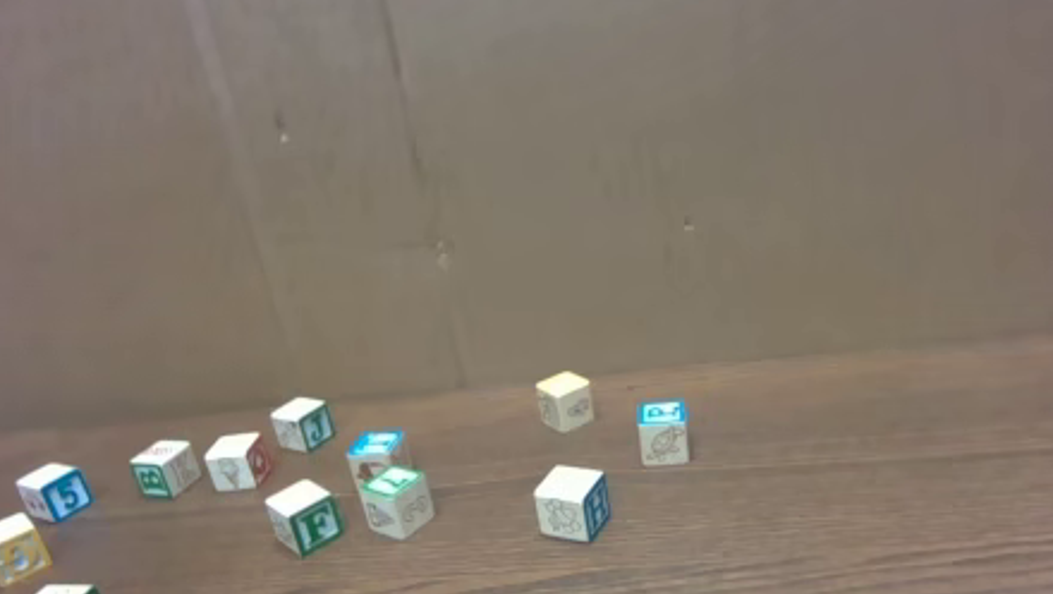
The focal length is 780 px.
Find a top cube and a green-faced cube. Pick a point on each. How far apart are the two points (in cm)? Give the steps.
Top cube: at (300, 420), depth ~ 57.1 cm
Green-faced cube: at (300, 506), depth ~ 45.6 cm
Offset across the image ~ 6.1 cm
Depth offset = 57.1 - 45.6 = 11.5 cm
Straight-line distance = sqrt(offset across the image**2 + depth offset**2) = sqrt(6.1**2 + 11.5**2) = 13.0 cm
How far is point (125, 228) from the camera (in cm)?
62.2
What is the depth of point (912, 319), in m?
0.58
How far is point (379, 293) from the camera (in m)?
0.62
